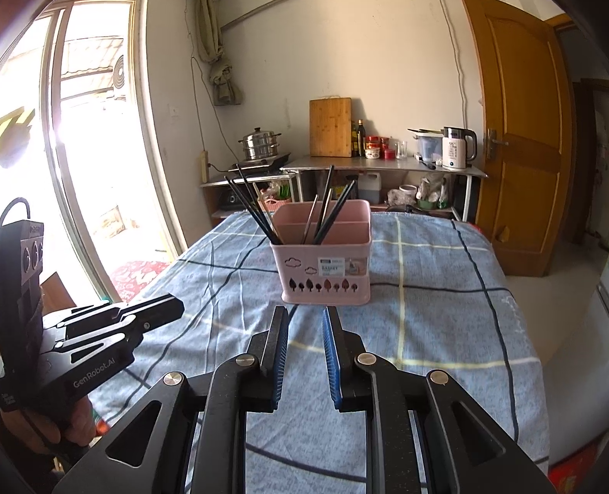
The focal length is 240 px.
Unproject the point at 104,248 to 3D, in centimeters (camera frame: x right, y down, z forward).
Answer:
(-302.3, -0.9, 264.2)

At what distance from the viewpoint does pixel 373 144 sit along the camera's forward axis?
146.1cm

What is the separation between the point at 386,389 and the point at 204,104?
1919 millimetres

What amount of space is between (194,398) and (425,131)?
157.4cm

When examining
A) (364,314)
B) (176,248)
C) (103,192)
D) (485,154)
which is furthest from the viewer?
(103,192)

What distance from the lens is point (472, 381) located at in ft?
0.660

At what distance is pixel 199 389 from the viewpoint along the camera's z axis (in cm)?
6.5

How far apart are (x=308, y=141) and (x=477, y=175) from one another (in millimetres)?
1199

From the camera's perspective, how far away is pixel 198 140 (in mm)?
1455

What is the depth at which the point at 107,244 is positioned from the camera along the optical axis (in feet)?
9.045

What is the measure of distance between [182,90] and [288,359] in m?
1.739

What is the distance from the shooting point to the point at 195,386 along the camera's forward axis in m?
0.066

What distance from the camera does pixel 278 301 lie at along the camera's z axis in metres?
0.389

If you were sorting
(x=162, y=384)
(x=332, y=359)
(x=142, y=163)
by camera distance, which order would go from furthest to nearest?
(x=142, y=163) → (x=332, y=359) → (x=162, y=384)

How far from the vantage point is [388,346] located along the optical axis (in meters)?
0.281

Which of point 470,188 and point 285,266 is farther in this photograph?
point 470,188

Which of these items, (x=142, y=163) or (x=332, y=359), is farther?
(x=142, y=163)

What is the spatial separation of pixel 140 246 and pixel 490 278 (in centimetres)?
316.5

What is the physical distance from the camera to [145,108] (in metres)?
1.051

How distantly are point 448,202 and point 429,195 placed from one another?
15.0 cm

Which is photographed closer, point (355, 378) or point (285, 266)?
point (355, 378)

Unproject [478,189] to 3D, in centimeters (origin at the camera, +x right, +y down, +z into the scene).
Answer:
(105.3, -35.6, 112.3)

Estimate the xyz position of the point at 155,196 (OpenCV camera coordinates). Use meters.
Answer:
(-0.988, -0.342, 1.328)
